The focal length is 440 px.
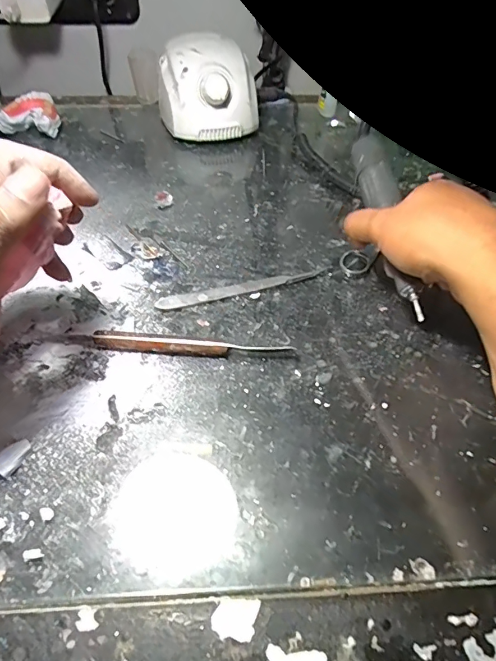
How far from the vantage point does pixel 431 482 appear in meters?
0.237

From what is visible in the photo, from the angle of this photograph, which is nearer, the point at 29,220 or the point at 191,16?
the point at 29,220

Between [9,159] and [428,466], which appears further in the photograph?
[428,466]

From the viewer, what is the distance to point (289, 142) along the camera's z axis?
0.504 metres

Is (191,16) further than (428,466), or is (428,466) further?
(191,16)

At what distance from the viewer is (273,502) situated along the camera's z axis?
228 millimetres

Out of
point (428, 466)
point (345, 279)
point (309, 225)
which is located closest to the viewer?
point (428, 466)

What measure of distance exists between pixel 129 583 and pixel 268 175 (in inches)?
14.89

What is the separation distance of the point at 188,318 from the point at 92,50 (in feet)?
1.502

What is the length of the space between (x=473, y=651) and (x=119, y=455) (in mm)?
189

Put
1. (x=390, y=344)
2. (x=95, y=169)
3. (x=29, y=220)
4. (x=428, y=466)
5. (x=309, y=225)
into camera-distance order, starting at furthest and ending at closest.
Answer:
(x=95, y=169)
(x=309, y=225)
(x=390, y=344)
(x=428, y=466)
(x=29, y=220)

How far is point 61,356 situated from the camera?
0.286 metres

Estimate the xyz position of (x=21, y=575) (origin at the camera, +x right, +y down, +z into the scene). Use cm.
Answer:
(-10.5, 11.4, 20.2)

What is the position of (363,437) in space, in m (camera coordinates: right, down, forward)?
(0.067, 0.062, 0.253)

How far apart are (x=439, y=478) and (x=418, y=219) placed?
149mm

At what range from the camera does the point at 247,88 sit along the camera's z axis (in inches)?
18.69

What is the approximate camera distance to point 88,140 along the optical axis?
19.28 inches

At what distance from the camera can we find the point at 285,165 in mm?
465

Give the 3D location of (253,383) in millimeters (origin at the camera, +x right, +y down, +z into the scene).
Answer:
(3, 34, 277)

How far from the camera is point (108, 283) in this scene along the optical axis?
1.098 feet

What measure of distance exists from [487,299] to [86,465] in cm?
22.6

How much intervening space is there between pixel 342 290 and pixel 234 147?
0.253m

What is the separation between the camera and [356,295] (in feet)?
1.091
